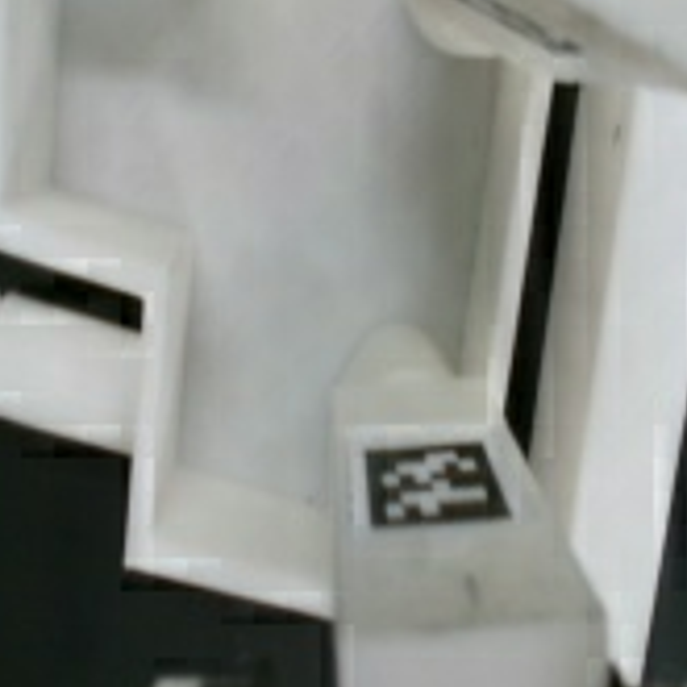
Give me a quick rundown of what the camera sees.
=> A pale, shallow tray-like piece with raised white walls fills much of the view, with dark areas showing around it. A white block-like part carrying a black and white square marker sits at the lower right. The image is fairly blurry.
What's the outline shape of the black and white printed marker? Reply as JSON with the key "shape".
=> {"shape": "square"}
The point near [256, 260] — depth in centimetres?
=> 15.3
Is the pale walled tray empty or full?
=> Looks empty
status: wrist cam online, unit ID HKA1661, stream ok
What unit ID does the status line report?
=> The unit ID is HKA1661.
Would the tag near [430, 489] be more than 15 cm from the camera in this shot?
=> No.
